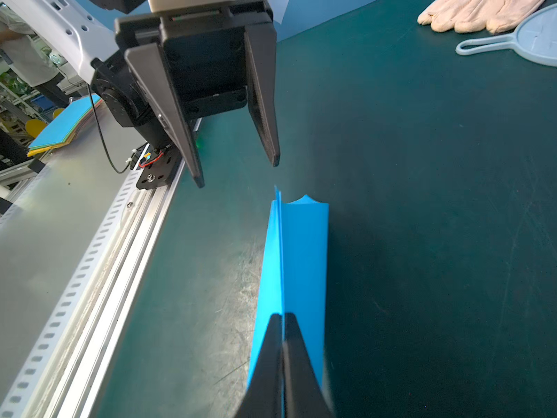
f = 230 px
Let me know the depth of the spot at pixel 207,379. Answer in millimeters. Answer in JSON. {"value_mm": 205}
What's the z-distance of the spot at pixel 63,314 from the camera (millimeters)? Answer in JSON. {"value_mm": 307}
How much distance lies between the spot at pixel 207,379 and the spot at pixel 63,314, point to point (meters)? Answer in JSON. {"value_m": 0.243}
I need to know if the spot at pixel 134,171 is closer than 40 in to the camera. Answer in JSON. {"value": true}
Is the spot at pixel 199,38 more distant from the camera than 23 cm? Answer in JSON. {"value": false}
